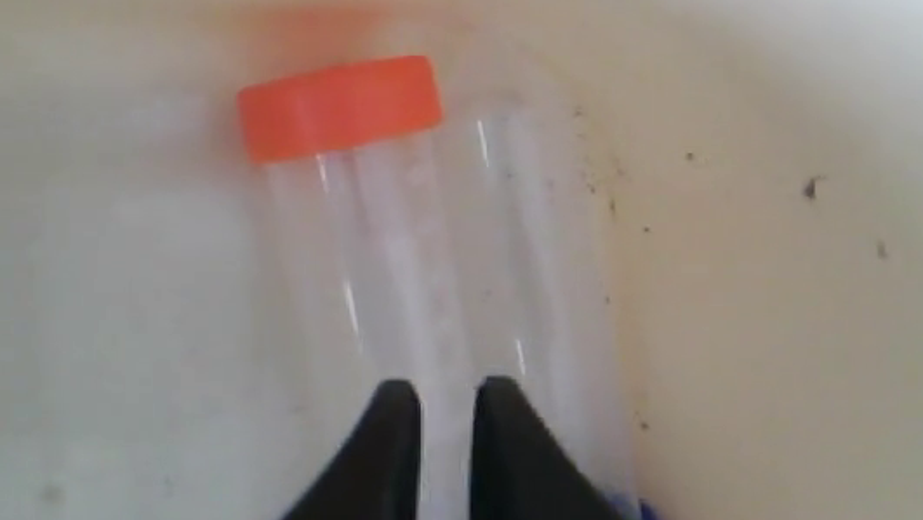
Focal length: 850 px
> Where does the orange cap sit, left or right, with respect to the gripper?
left
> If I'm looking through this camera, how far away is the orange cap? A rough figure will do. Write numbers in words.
thirteen centimetres
